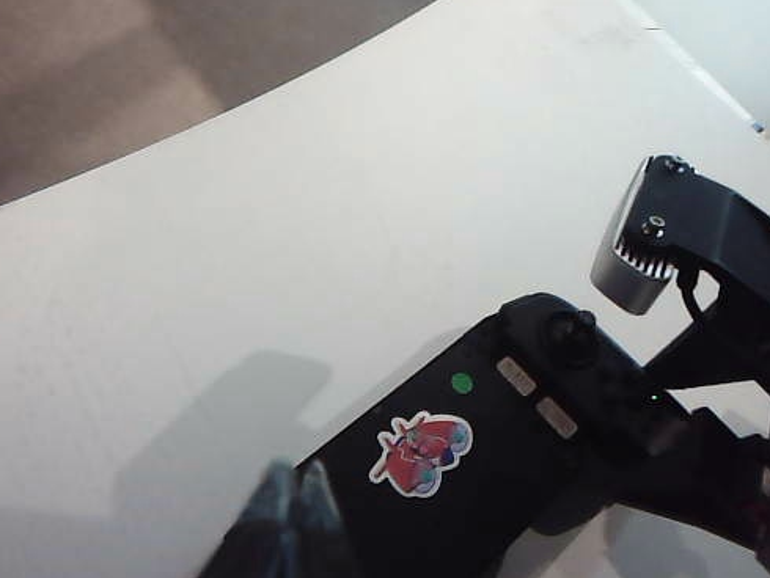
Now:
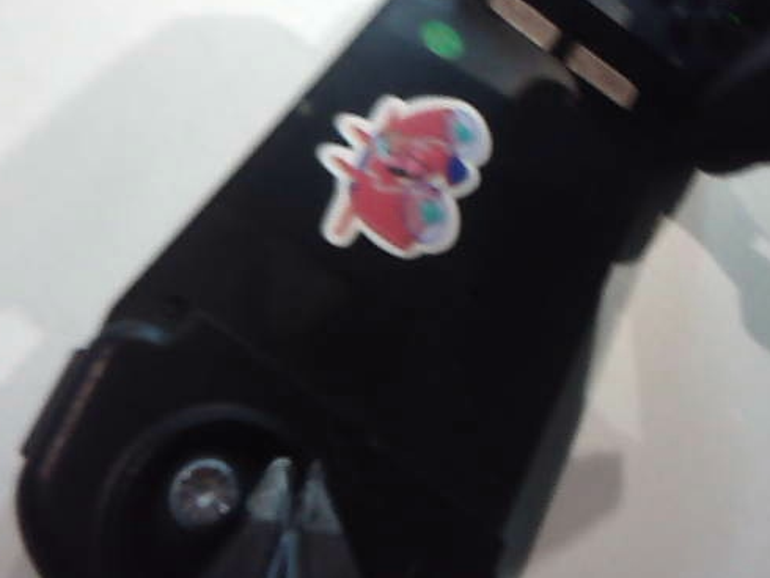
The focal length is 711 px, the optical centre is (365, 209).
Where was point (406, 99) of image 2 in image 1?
[432, 414]
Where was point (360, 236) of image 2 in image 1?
[386, 480]
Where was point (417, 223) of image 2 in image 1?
[417, 480]
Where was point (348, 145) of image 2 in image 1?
[393, 432]
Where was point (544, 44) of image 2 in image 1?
[525, 393]
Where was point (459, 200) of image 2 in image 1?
[443, 472]
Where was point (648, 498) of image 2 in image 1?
out of view
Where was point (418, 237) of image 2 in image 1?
[415, 488]
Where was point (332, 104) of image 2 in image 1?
[391, 410]
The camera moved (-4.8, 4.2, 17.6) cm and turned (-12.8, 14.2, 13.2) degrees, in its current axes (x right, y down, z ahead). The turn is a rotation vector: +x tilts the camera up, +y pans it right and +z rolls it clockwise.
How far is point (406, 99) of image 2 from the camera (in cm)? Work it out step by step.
In image 1: (432, 414)
Lens distortion: small
Corrected for the turn = (432, 414) rotated by (12.8, -14.2, -13.2) degrees = (282, 251)
Disparity in y = 251 - 99 = 152 px
Pixels from centre = 251 - 209 = 42 px
Depth = (focal length * move down - pixels from centre * move ahead) / disparity = (711 * 4.2 - 42 * 17.6) / 152 = (2986.2 - 739.2) / 152 = 2247 / 152 = 14.8 cm
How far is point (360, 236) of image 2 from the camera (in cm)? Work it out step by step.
In image 1: (386, 480)
Lens distortion: small
Corrected for the turn = (386, 480) rotated by (12.8, -14.2, -13.2) degrees = (254, 321)
Disparity in x = 254 - 360 = -106 px
Pixels from centre = 254 - 365 = -111 px
Depth = (focal length * move right - pixels from centre * move ahead) / disparity = (711 * (-4.8) - (-111) * 17.6) / (-106) = (-3412.8 - (-1953.6)) / (-106) = -1459.2 / (-106) = 13.8 cm
